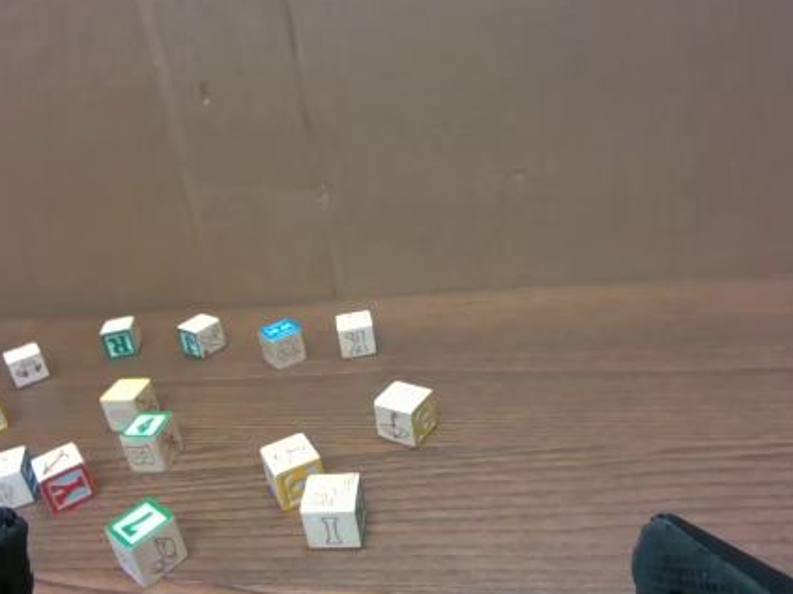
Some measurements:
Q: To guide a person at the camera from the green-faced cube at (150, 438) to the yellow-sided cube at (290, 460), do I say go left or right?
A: Right.
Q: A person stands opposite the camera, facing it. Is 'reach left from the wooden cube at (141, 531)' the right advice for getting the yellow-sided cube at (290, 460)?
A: Yes.
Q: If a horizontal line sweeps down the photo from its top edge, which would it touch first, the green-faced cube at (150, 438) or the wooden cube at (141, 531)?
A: The green-faced cube.
